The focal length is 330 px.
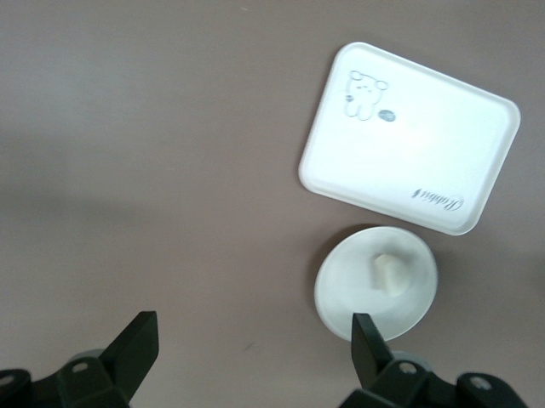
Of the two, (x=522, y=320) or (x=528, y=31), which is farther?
(x=522, y=320)

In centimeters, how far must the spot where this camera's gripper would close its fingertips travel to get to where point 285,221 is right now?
34.9

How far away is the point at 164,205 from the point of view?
48.5cm

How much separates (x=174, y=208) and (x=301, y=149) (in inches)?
8.11

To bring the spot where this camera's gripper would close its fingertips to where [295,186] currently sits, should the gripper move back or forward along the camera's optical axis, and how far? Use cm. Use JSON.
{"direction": "forward", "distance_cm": 33.6}

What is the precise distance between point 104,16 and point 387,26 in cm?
38.5

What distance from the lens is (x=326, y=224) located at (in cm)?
51.8

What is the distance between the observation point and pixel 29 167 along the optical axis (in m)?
0.46

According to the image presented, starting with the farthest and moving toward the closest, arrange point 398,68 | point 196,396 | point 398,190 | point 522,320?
point 522,320
point 196,396
point 398,190
point 398,68

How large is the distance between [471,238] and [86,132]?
61.7 cm

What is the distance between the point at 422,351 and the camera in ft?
1.91

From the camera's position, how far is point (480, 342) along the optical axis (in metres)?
0.59

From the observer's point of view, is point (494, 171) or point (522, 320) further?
point (522, 320)

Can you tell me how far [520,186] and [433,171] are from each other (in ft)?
0.52

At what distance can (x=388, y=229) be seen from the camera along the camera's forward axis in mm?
512

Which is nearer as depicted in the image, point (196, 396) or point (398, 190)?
point (398, 190)

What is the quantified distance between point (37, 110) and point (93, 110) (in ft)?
0.23

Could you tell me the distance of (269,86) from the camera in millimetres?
466

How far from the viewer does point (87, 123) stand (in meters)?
0.45

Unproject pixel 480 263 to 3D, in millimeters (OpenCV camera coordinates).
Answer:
(351, 95, 560)

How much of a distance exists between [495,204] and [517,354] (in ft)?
0.97

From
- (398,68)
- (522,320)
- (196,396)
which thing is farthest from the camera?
(522,320)

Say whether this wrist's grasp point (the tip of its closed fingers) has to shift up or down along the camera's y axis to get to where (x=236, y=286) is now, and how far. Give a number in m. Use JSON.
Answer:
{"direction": "down", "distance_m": 0.063}

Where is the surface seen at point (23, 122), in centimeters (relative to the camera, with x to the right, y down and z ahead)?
(-34.1, -11.5, 44.3)

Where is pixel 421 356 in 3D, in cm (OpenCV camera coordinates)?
(26.0, 26.6, 58.4)

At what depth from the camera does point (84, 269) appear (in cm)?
49.1

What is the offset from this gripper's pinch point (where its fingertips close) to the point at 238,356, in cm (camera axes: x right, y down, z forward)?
(-5.0, 18.6, 38.4)
